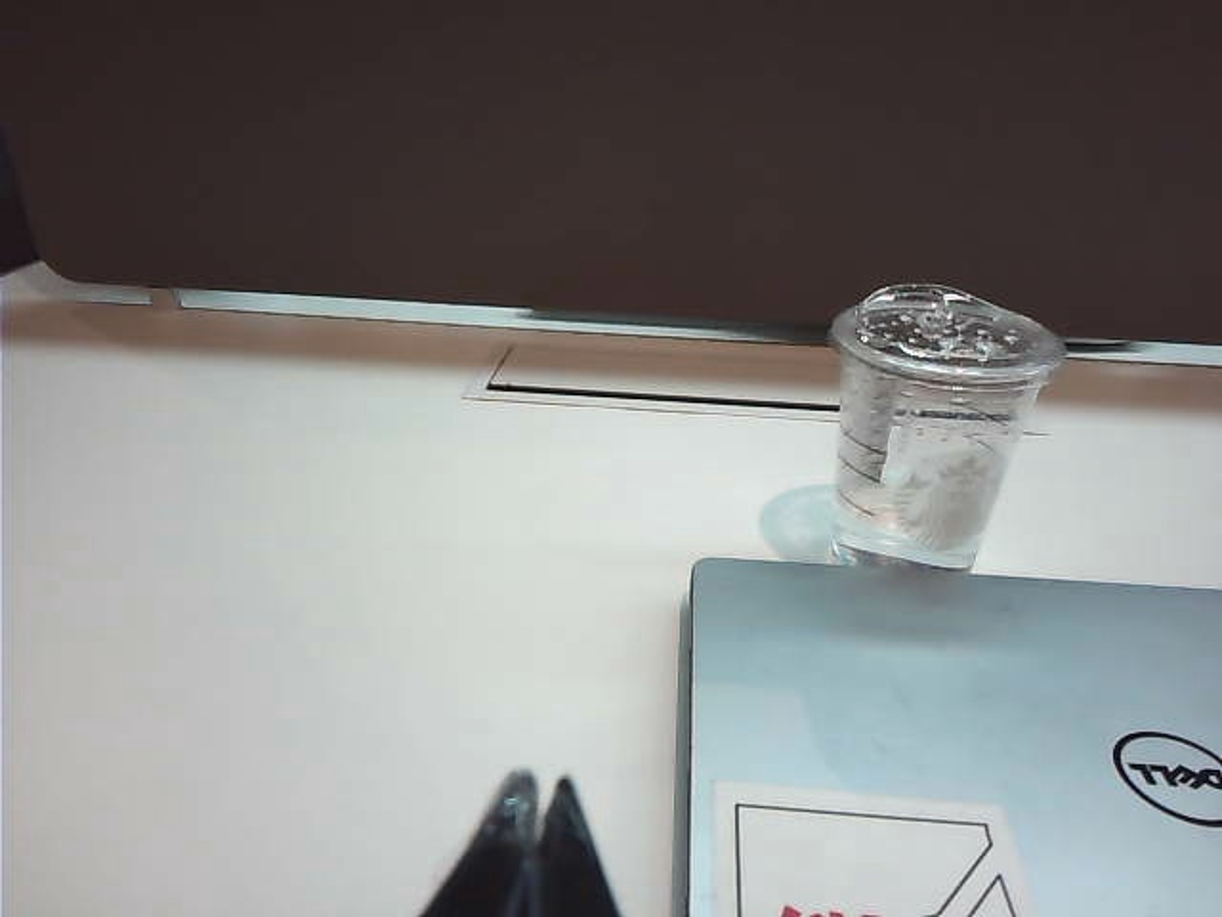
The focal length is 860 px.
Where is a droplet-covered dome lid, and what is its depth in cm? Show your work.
Position in the image: (930, 333)
Edge pixels: (838, 315), (1063, 356)
Size in the image = √((1063 − 838)² + (356 − 315)²) = 229 px
Actual size ≈ 9.2 cm
Distance from the camera = focal length × actual size ÷ size in the image = 860 × 9.2 ÷ 229 = 34.6 cm
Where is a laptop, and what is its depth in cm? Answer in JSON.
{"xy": [913, 744], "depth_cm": 29.9}
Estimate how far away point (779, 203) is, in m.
0.648
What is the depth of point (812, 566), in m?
0.395
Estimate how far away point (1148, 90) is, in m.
0.593
